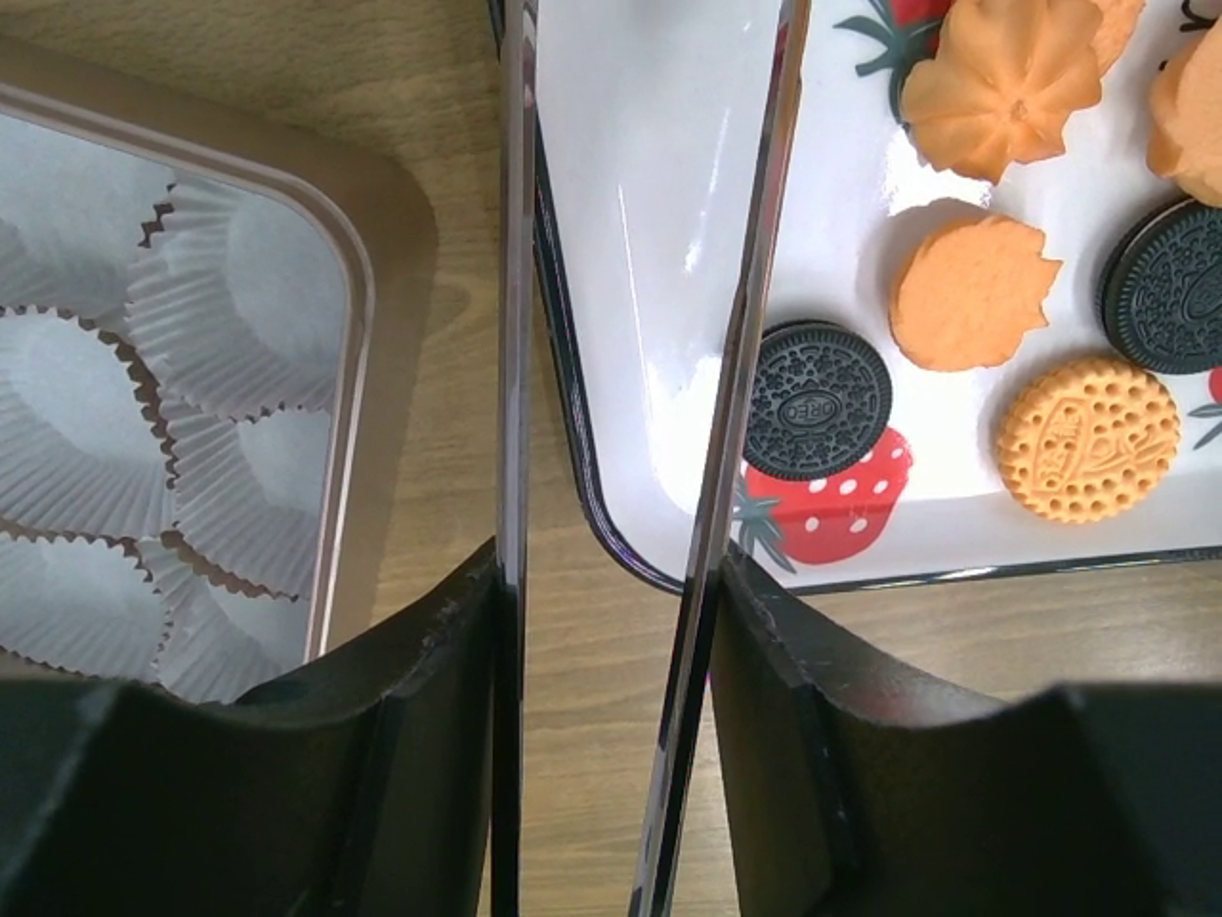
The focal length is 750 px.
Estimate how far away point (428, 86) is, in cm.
18.9
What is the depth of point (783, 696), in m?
0.078
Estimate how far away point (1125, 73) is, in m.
0.177
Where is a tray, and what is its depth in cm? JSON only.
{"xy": [652, 86], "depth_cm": 18.4}
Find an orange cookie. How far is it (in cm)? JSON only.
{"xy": [1089, 440], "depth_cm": 20.8}
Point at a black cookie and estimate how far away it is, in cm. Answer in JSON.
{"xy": [821, 396], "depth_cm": 20.6}
